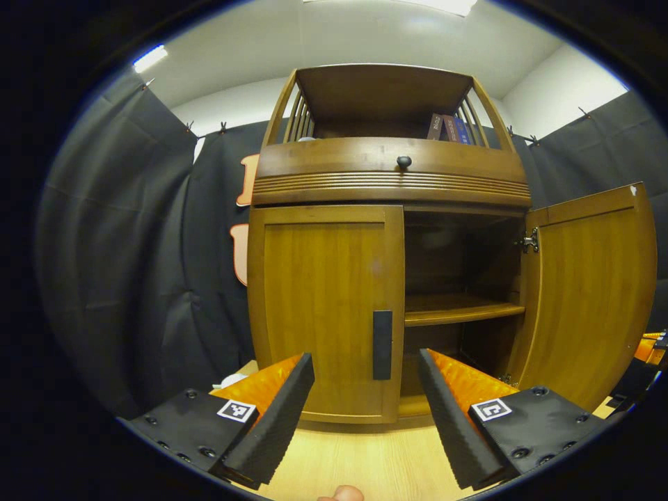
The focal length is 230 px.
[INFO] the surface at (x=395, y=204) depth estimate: 0.369 meters
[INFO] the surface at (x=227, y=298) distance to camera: 0.977 meters
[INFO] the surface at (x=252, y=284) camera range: 0.388 meters
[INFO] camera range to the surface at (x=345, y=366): 0.362 meters
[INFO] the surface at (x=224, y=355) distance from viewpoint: 0.936 meters
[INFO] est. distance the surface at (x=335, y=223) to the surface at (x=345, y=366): 0.298 meters
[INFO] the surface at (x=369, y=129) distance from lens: 0.788 meters
